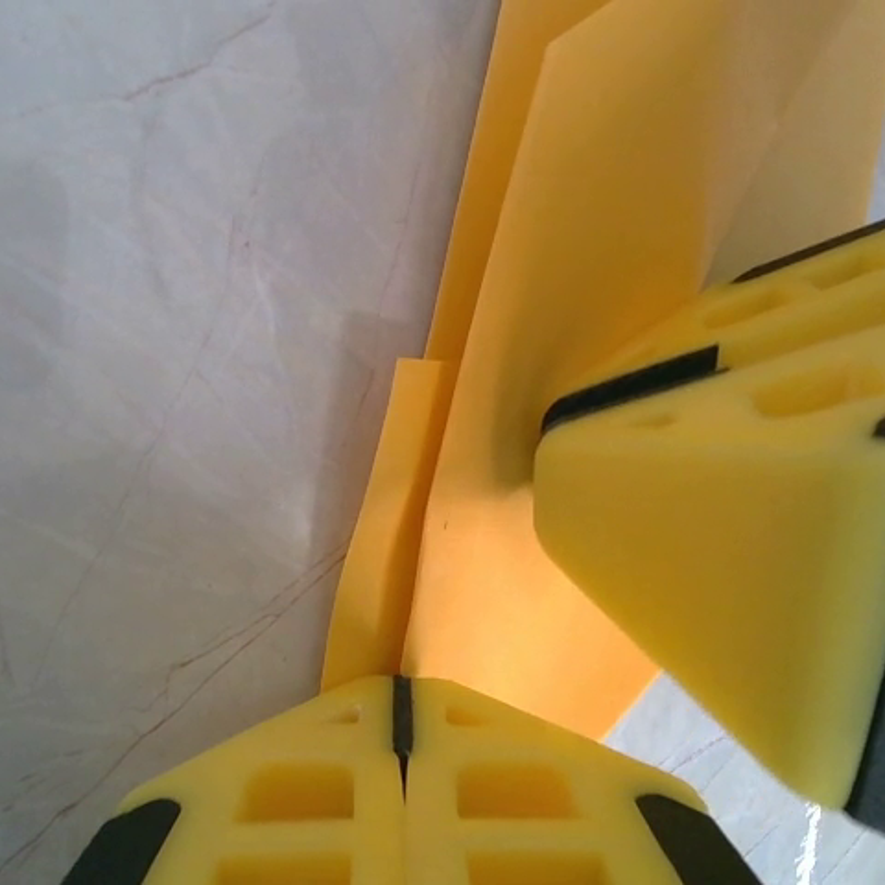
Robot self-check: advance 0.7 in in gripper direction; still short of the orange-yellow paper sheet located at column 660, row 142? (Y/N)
Y.

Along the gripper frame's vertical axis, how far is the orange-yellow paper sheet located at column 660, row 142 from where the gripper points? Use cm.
Move 6.7 cm up.

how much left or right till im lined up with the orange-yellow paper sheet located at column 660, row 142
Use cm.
Estimate: 3.4 cm right.

